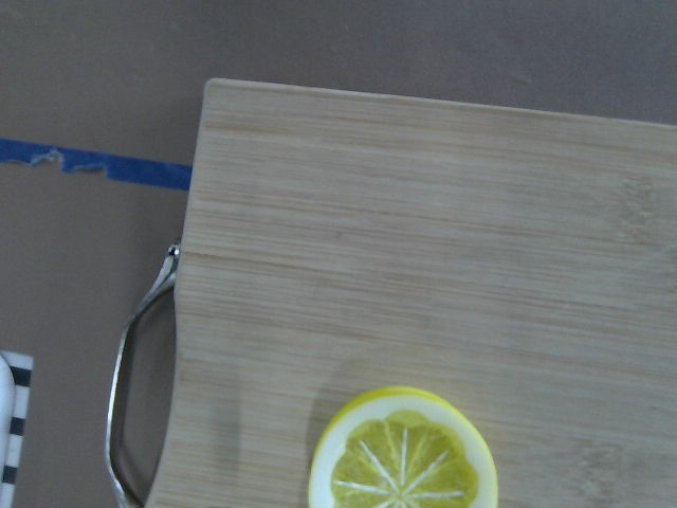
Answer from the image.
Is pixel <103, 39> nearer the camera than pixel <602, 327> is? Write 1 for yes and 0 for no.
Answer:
0
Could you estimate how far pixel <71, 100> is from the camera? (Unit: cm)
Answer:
Approximately 20.4 cm
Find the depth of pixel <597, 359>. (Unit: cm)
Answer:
Approximately 17.2 cm
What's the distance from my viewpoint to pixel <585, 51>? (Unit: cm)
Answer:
Approximately 18.7 cm
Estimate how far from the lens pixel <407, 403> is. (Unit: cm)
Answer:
Approximately 15.9 cm
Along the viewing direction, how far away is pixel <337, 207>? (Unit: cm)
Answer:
Approximately 17.9 cm
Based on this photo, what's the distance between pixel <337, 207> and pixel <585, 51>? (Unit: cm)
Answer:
Approximately 11.3 cm
